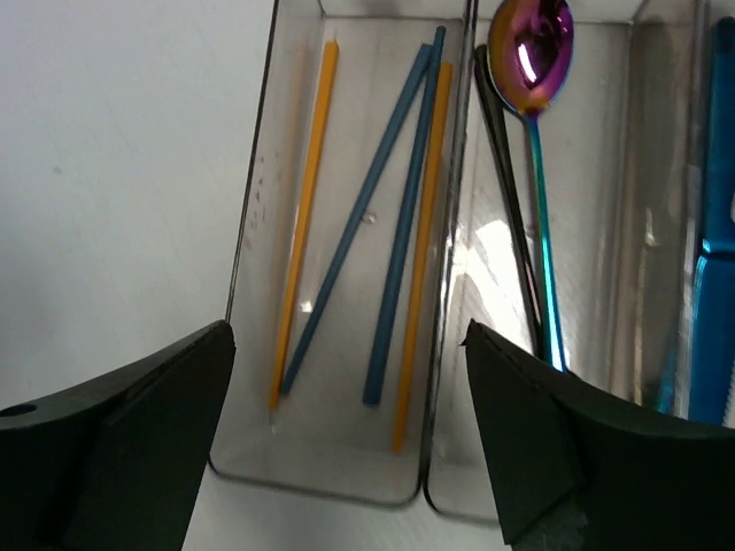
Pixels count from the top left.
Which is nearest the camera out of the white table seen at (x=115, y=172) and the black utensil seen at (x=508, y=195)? Looks like the black utensil.
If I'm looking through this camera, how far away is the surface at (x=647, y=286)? Close to 20.2cm.
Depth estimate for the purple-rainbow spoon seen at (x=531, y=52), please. Depth: 20.0cm.
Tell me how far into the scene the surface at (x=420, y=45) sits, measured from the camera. It's about 23.1cm away.
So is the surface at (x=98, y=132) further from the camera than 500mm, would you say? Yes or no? No
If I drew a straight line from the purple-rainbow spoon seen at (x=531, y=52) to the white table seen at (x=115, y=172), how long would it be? ~22.3cm
